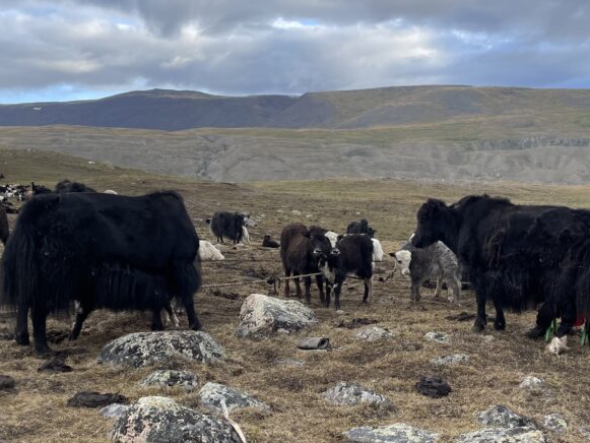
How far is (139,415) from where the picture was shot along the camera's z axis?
5454 mm

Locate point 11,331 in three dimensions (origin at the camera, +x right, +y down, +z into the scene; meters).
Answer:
(-4.16, 1.65, 9.43)

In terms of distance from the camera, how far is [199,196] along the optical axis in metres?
38.6

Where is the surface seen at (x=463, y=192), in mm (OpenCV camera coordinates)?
(18926, -3193, 66319)

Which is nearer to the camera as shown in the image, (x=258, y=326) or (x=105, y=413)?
(x=105, y=413)

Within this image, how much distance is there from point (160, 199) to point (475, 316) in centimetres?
609

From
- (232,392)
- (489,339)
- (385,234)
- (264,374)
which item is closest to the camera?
(232,392)

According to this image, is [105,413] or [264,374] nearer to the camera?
[105,413]

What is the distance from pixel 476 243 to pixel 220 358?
16.7ft

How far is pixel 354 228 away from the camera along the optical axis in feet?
59.9

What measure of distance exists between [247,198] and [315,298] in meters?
27.3

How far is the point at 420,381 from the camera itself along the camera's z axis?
23.9 ft

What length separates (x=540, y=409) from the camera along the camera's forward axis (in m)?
6.46

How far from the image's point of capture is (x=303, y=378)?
763cm

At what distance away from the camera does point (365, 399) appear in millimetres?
6682

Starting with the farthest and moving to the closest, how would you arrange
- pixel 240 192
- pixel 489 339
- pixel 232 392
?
pixel 240 192 > pixel 489 339 > pixel 232 392

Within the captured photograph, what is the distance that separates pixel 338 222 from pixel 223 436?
28.1m

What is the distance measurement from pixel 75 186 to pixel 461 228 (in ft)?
23.9

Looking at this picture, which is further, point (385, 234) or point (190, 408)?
point (385, 234)

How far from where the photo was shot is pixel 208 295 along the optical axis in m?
13.0

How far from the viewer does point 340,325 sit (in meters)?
10.5

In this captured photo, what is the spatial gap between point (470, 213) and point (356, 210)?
29.2m

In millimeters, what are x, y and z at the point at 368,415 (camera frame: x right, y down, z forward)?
(790, 2070, 6374)
